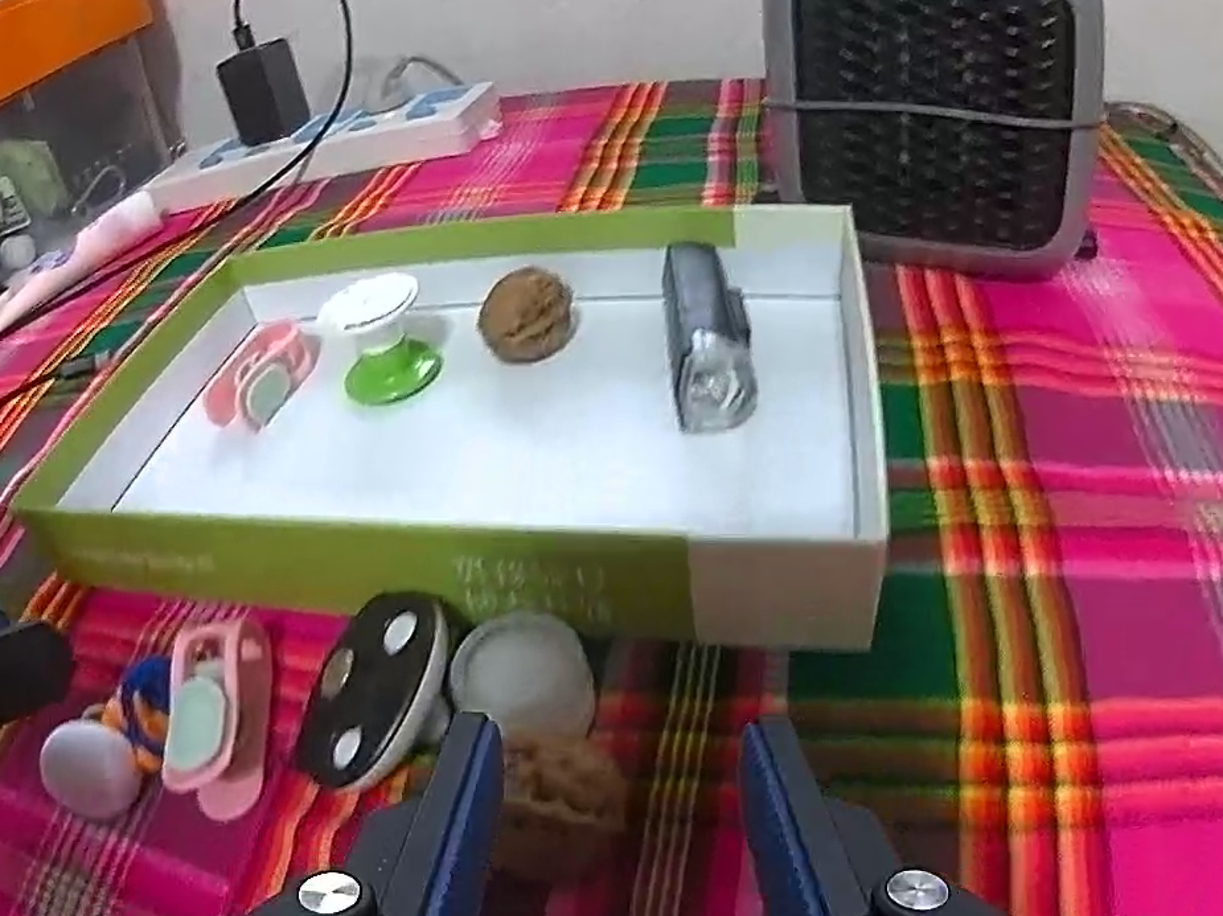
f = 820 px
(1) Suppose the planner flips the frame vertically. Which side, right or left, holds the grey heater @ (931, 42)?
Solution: Right.
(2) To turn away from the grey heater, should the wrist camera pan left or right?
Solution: Left.
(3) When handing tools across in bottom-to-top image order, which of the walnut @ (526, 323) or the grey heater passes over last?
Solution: The grey heater.
